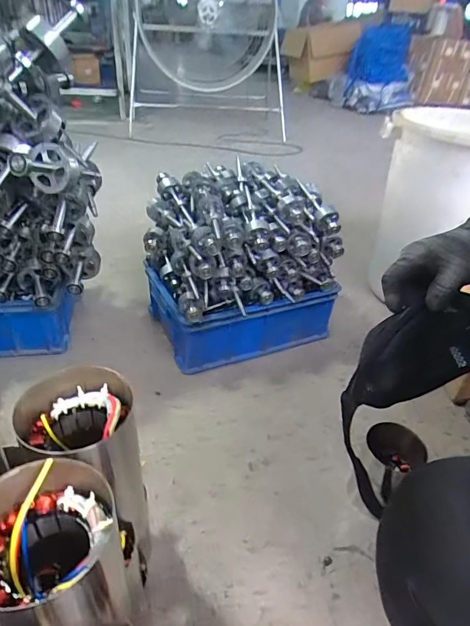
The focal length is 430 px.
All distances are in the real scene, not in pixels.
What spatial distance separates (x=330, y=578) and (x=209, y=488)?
0.225 meters

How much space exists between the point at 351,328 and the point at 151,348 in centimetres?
53.2

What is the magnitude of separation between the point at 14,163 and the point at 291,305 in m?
0.601

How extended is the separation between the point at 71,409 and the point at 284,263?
2.061 feet

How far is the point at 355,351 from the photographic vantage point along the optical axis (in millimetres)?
1042

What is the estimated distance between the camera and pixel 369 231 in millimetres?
1483

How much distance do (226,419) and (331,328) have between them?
44.0 cm

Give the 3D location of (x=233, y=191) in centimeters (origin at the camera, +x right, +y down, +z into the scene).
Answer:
(-0.3, -26.5, 92.9)

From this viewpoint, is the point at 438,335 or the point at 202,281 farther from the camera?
the point at 202,281

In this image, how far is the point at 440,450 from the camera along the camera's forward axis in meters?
0.838

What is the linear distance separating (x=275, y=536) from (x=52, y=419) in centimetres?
44.3

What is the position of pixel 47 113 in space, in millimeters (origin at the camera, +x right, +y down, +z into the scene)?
(-305, -325, 695)

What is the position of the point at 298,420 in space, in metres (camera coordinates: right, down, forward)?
(0.127, 0.215, 0.851)

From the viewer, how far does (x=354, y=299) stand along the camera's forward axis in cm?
124.3

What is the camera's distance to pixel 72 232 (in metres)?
0.820

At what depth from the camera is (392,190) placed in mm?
1110

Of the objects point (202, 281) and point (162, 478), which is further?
point (202, 281)

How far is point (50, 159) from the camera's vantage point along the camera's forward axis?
2.236ft

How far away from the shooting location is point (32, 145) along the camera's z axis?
687 millimetres

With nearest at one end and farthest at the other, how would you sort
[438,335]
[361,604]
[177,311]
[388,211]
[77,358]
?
[438,335], [361,604], [177,311], [77,358], [388,211]

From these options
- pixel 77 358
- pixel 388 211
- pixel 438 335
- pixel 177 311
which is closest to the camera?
pixel 438 335

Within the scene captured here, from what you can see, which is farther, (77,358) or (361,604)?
(77,358)

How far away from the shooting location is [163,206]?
0.976 metres
